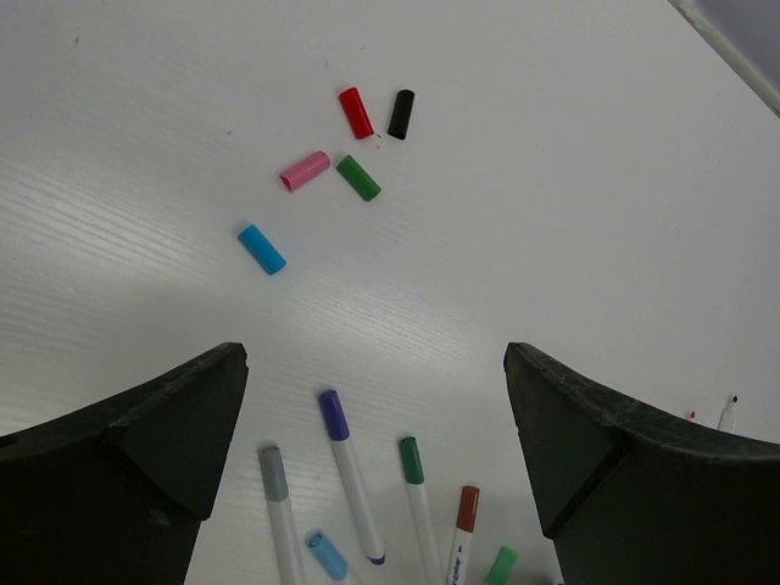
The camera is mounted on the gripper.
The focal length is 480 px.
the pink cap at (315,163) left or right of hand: Left.
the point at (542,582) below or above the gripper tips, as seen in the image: Below.
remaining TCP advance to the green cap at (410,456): 1.5 inches.
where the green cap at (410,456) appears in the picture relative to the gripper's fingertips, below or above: Below.
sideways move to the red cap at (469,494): Right: 2.4 inches.
